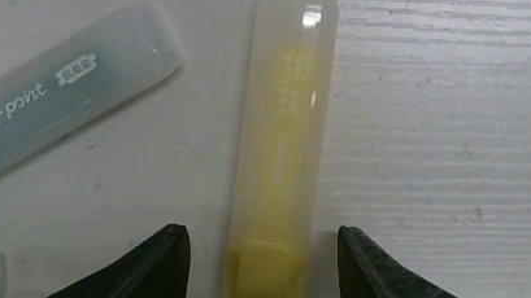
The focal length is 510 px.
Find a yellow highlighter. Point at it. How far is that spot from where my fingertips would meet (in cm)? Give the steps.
Where the fingertips would meet: pixel (261, 236), depth ~ 14.9 cm
Yellow highlighter: pixel (281, 122), depth ~ 14.4 cm
Ahead = object depth - fingertip depth = 14.4 - 14.9 = -0.5 cm
Right of the fingertips ~ 0.6 cm
Down from the fingertips ~ -3.3 cm
Distance = sqrt(ahead**2 + right**2 + down**2) = sqrt((-0.5)**2 + 0.6**2 + (-3.3)**2) = 3.4 cm
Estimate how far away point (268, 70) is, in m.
0.148
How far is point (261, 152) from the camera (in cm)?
14.6
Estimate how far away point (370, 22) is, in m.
0.151
